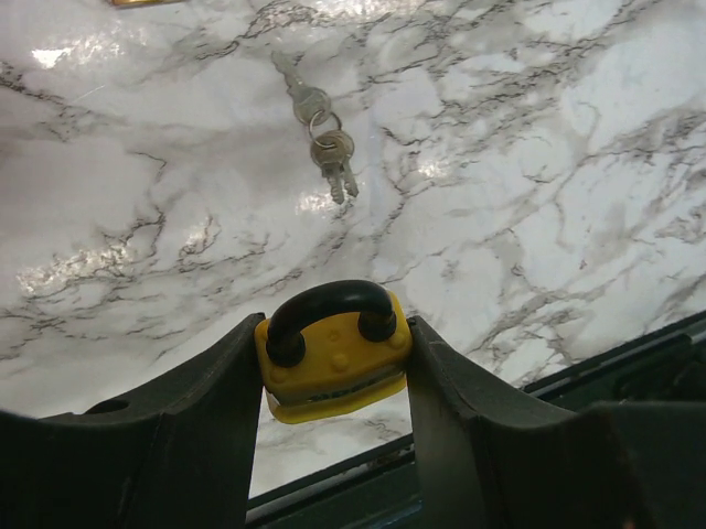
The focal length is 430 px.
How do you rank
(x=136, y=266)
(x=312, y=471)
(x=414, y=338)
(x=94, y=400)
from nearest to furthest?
(x=414, y=338) < (x=136, y=266) < (x=94, y=400) < (x=312, y=471)

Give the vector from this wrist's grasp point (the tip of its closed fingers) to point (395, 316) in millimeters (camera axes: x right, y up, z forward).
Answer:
(17, 6, -28)

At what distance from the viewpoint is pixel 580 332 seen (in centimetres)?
38.9

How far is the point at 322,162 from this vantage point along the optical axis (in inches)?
9.42

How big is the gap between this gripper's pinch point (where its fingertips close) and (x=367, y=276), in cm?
13.3

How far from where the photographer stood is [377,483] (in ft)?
1.216

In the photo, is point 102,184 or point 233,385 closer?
point 233,385

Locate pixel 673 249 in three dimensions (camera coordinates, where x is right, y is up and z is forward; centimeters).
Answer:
(29.0, 1.8, 39.0)

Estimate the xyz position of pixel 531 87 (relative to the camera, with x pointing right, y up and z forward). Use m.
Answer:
(0.110, 0.114, 0.269)

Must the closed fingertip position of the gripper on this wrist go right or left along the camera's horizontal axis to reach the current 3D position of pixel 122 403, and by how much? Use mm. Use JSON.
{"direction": "left", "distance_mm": 35}

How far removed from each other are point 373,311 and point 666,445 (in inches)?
3.18

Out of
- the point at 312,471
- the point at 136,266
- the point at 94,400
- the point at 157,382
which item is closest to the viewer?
the point at 157,382

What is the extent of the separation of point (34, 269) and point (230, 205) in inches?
3.86

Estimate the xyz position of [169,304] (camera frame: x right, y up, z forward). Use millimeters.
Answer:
(-104, -20, 240)

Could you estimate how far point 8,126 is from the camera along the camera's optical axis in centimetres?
18.3

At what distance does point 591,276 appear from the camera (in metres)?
0.362

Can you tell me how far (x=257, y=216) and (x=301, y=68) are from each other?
0.080 meters

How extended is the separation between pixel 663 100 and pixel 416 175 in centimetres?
20.7

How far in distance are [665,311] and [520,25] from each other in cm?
33.1

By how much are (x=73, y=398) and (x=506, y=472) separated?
26.3 centimetres

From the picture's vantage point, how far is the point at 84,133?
0.194 m

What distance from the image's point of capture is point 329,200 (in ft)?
0.820

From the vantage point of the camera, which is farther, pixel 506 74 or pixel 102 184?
pixel 506 74

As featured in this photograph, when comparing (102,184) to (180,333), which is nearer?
(102,184)

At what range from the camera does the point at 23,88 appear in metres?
0.180

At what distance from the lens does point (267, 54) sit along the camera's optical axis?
8.21 inches

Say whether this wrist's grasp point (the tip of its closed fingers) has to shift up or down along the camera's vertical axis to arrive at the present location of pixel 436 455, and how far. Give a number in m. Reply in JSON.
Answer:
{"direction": "down", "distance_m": 0.018}
